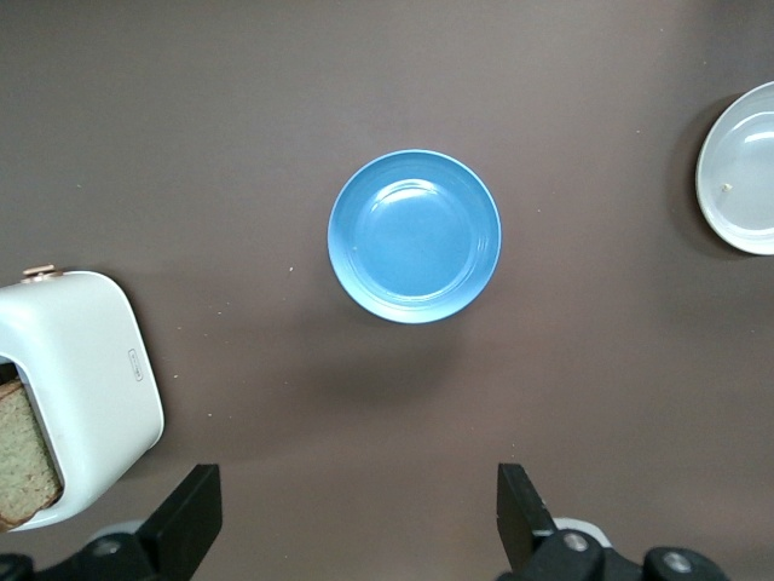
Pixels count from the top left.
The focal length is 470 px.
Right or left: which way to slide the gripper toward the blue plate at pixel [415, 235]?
right

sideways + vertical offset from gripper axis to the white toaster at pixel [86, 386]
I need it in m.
left: 0.283 m, down: 0.050 m

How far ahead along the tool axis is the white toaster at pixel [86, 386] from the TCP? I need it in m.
0.278 m

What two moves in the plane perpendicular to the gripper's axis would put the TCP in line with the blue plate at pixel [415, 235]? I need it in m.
right: 0.038 m, up: 0.098 m

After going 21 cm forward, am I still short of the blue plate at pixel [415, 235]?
yes

